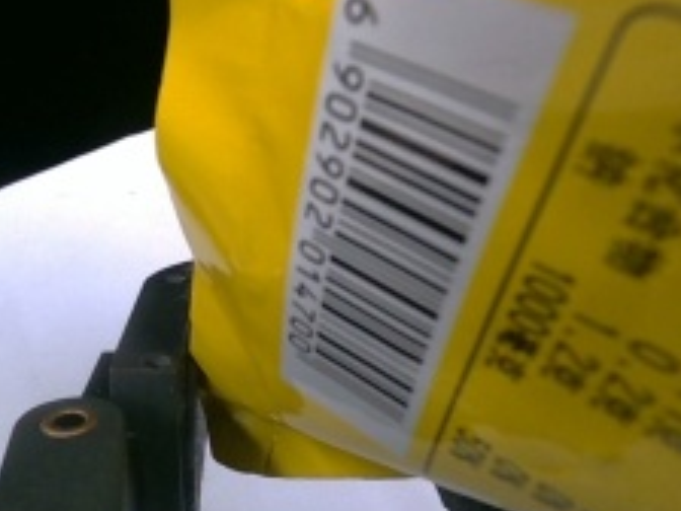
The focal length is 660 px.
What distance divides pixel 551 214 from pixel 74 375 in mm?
254

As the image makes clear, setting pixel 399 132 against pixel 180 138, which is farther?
pixel 180 138

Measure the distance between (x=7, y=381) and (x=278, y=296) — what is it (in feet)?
0.805

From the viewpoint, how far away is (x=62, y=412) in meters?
0.070

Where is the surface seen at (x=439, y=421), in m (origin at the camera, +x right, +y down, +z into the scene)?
(0.009, 0.015, 0.062)

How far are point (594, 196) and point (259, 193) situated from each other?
0.094 ft

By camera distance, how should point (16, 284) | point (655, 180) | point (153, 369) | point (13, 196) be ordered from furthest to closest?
point (13, 196)
point (16, 284)
point (153, 369)
point (655, 180)

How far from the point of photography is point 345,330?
63mm

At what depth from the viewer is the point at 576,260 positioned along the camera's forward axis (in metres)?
0.049

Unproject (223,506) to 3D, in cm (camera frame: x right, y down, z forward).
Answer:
(-3.9, 8.5, 21.6)

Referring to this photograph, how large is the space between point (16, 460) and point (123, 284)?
0.250m

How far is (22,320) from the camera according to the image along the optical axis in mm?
290

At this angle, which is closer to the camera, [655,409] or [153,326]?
[655,409]

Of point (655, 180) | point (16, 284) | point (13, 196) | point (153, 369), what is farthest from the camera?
point (13, 196)

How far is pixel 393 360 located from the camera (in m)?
0.061

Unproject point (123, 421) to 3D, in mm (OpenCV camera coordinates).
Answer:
(-24, 18, 69)

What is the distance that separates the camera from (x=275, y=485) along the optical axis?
22.1 cm

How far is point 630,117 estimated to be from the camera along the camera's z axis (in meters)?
0.045

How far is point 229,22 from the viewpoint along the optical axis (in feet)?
0.200

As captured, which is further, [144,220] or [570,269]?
[144,220]

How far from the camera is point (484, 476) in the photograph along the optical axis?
0.206 feet

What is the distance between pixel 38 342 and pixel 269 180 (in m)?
0.258
